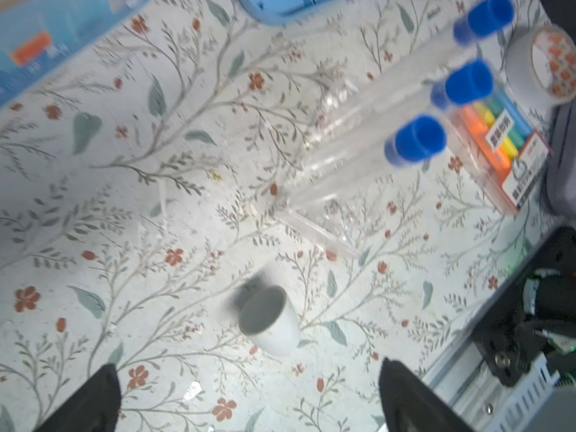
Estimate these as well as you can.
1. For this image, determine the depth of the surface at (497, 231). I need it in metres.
Roughly 0.373 metres.
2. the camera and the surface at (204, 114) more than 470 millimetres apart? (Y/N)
N
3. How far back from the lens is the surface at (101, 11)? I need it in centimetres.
The depth is 18.5 centimetres.
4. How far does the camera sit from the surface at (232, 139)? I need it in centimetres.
It's 25.7 centimetres away.
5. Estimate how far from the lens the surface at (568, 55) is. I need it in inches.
I'd say 16.0 inches.
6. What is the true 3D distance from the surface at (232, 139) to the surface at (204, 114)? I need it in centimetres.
~3.1 centimetres
